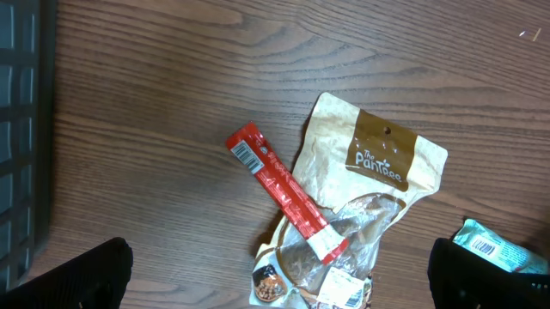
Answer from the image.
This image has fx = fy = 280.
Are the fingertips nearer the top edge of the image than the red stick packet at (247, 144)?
No.
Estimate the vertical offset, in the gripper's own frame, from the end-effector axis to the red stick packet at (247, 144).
Down by 0.037 metres.
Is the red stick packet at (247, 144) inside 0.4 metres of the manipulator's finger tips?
Yes.
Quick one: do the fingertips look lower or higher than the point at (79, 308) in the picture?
Higher.
